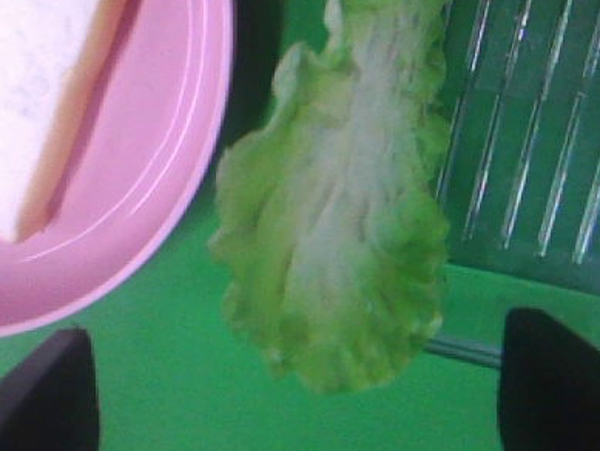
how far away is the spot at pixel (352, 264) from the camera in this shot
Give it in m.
0.190
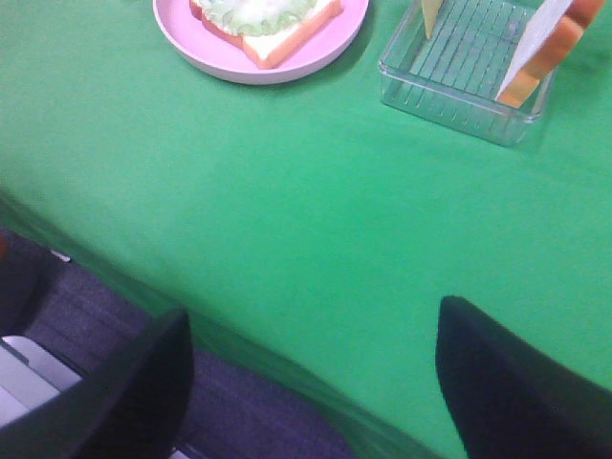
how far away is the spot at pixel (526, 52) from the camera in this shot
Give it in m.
0.396
